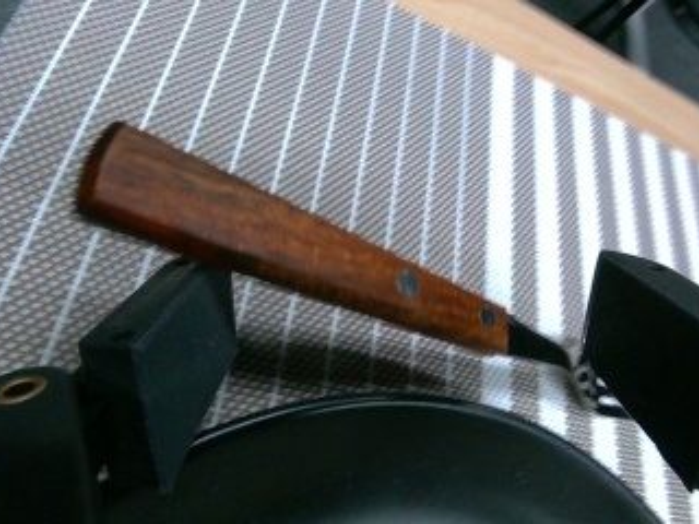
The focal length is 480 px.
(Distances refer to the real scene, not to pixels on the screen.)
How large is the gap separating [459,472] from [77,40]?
0.151m

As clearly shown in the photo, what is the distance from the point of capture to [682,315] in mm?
73

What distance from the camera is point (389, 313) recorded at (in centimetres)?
9.9

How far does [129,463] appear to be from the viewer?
0.068 metres

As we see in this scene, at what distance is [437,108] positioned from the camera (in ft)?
0.579

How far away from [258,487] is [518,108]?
17.3 cm

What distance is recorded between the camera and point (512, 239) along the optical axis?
0.169m

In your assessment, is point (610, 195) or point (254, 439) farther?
point (610, 195)

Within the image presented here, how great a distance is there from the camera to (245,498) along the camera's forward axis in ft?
0.314

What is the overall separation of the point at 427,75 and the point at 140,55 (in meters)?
0.100

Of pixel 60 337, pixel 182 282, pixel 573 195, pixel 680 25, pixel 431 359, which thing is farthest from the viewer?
pixel 680 25

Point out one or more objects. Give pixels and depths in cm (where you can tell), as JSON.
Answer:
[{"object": "brown wooden handle", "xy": [287, 245]}, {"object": "black plate", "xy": [418, 470], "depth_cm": 11.0}, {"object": "striped placemat", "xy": [396, 121], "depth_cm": 16.6}]

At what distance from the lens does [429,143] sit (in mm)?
169

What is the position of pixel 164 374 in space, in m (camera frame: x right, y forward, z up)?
(-0.027, 0.069, -0.016)

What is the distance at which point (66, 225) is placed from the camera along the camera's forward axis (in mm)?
114

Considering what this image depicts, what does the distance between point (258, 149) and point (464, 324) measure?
0.077 meters

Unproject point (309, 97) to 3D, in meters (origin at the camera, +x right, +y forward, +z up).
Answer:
(-0.013, 0.155, 0.054)

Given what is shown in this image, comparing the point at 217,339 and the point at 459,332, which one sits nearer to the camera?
the point at 217,339
